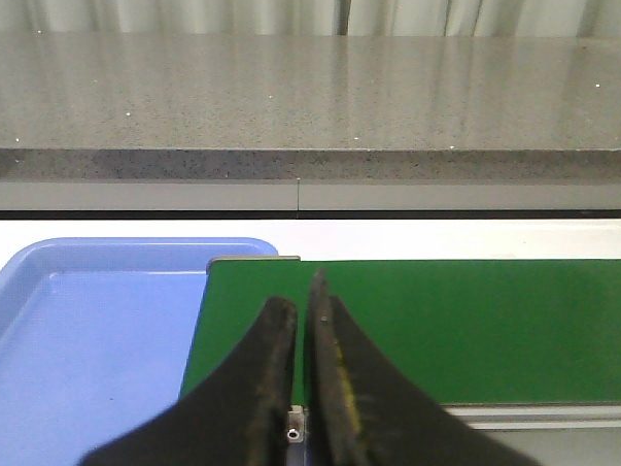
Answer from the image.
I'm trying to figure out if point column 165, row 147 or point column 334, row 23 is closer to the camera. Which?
Point column 165, row 147

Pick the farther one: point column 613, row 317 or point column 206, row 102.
Point column 206, row 102

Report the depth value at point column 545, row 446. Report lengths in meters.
About 0.340 m

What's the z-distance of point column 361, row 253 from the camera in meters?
About 0.568 m

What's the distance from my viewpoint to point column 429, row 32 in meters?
About 1.093 m

